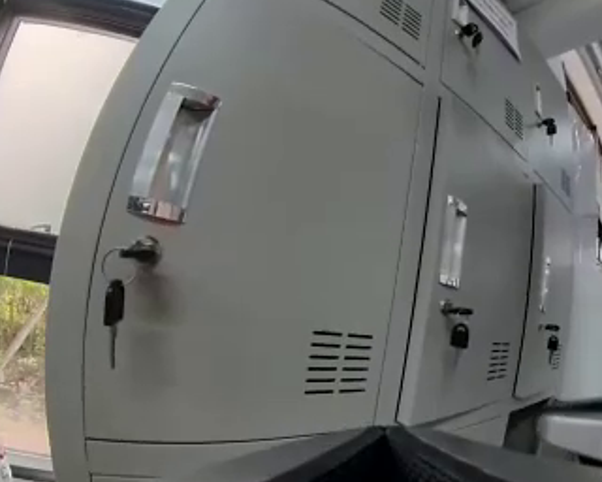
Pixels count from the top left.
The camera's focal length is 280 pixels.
closed door pixel	(262, 249)
nearer to lens (the surface at (482, 174) / the surface at (348, 247))	the surface at (348, 247)
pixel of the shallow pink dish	can't see any shallow pink dish
